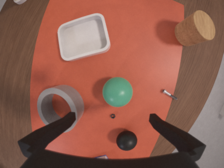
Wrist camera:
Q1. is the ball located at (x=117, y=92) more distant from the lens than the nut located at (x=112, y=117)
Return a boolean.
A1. false

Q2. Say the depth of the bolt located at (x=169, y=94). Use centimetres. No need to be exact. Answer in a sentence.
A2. The bolt located at (x=169, y=94) sits 22cm from the camera.

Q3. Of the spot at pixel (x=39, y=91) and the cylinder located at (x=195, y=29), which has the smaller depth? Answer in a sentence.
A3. Measured from the camera, the closer of the spot at pixel (x=39, y=91) and the cylinder located at (x=195, y=29) is the cylinder located at (x=195, y=29).

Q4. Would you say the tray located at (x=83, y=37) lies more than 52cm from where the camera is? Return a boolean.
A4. false

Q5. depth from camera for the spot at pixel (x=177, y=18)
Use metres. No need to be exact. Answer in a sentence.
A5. The spot at pixel (x=177, y=18) lies at roughly 0.21m from the camera.

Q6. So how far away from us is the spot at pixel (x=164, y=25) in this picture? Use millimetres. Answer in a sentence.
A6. The spot at pixel (x=164, y=25) is at a depth of 212mm.

